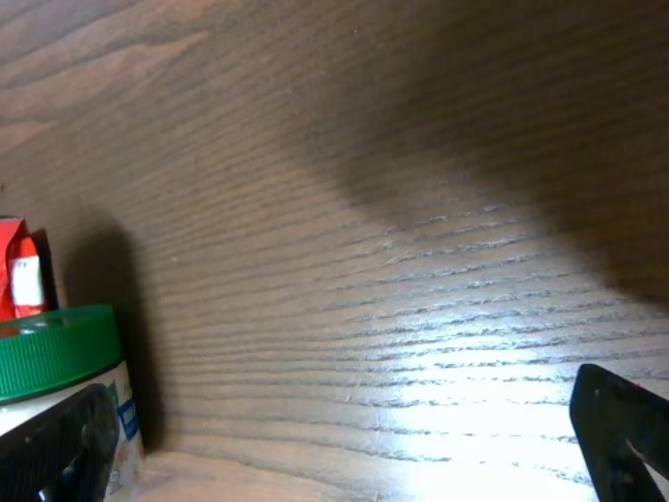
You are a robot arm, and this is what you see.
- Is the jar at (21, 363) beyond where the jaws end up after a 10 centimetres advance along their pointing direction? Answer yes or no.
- no
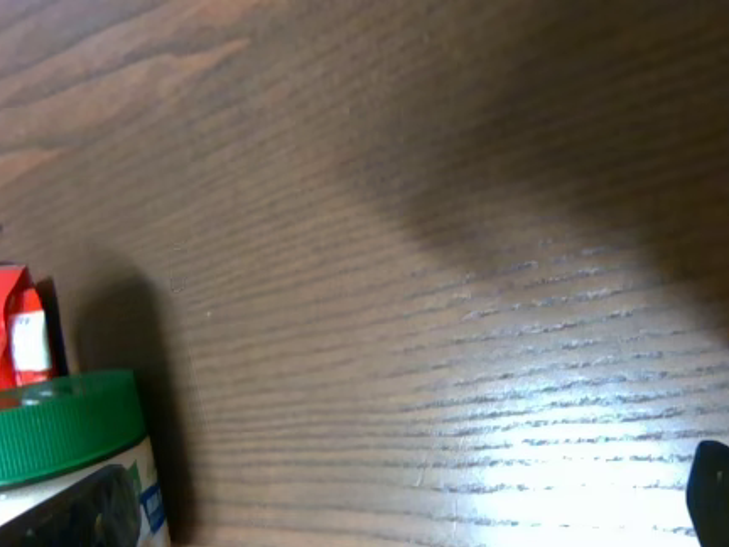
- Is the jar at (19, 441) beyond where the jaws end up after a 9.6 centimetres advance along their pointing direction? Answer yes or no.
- no
